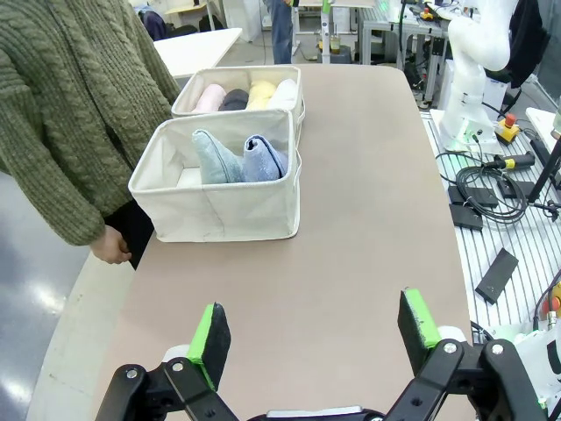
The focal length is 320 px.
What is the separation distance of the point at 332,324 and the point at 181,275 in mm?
276

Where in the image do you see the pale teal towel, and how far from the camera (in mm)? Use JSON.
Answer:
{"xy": [216, 156], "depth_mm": 496}

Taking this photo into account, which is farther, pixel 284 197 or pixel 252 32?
pixel 252 32

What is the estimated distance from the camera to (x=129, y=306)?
0.513 meters

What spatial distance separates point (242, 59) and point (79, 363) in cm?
321.8

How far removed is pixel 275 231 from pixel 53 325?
5.486 ft

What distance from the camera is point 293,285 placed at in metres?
0.518

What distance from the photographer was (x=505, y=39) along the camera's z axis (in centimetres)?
60.1

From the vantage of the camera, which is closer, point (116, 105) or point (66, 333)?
point (116, 105)

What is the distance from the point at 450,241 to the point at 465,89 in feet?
1.878

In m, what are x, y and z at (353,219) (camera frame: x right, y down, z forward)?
(0.142, 0.010, 0.593)

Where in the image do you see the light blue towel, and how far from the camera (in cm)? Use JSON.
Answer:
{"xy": [264, 158], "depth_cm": 48.4}

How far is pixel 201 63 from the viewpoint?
3.889ft

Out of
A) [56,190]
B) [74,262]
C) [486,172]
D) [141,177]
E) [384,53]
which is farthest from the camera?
[384,53]

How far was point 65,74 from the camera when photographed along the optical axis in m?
0.448

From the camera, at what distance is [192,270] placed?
0.553m

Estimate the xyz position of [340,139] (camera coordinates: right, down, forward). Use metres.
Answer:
(0.150, -0.181, 0.750)

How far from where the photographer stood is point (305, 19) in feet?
11.264

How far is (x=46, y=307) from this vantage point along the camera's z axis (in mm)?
1506
